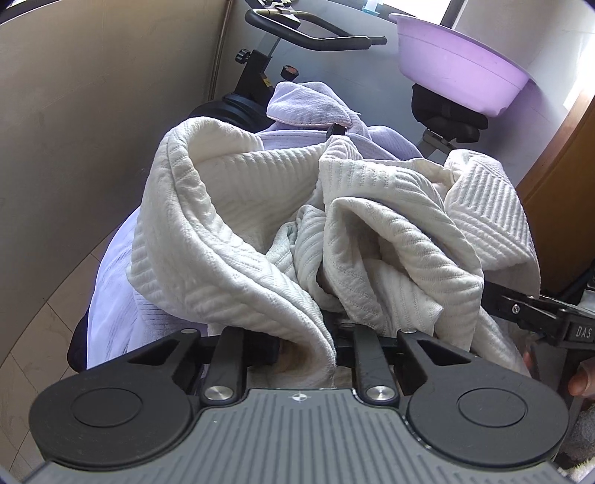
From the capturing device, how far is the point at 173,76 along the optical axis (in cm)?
90.3

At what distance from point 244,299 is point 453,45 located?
2.317ft

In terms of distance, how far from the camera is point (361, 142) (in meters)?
0.209

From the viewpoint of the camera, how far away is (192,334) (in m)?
0.085

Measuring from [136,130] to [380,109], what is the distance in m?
1.000

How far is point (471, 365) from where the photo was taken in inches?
2.45

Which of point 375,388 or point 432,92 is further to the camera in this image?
point 432,92

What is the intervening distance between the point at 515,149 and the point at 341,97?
75.5 centimetres

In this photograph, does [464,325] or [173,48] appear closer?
[464,325]

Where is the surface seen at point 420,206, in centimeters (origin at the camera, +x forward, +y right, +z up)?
(9.8, 4.6, 1.5)

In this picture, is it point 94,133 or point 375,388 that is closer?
point 375,388

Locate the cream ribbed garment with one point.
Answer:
(231, 238)

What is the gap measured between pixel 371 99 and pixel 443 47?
0.576 m

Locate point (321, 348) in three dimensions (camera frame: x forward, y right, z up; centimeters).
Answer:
(8.5, 0.7, -3.3)

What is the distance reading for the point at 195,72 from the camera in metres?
1.007

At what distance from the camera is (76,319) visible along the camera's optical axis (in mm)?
793

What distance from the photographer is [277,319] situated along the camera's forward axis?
0.086m

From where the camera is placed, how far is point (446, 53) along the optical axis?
0.478 metres
